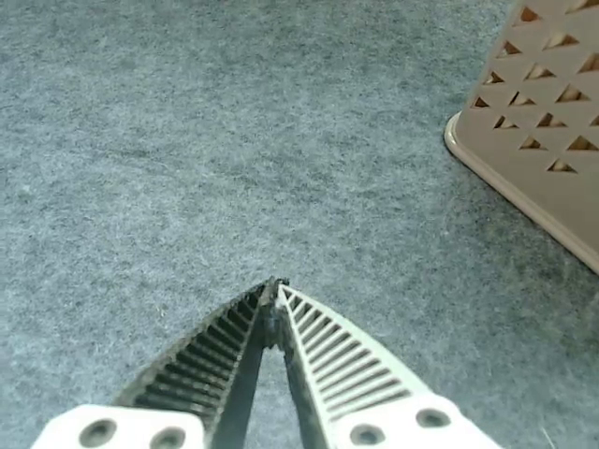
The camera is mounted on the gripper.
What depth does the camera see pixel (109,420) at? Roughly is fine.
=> 7 cm.
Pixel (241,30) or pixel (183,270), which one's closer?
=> Pixel (183,270).
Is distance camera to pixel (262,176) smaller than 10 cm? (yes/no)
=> No.
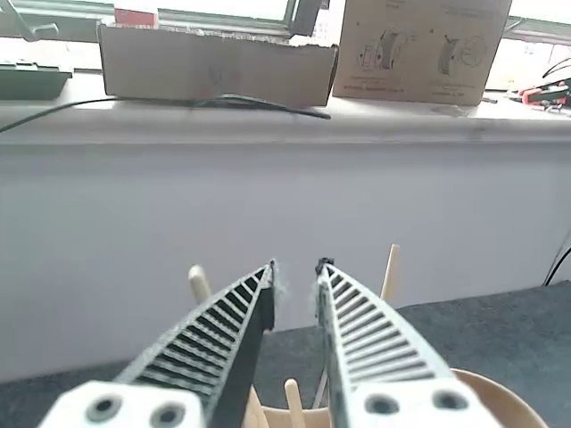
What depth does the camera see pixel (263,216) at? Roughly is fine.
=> 42 cm.
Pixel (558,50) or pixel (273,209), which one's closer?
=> Pixel (273,209).
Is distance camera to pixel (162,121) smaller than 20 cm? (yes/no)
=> No.
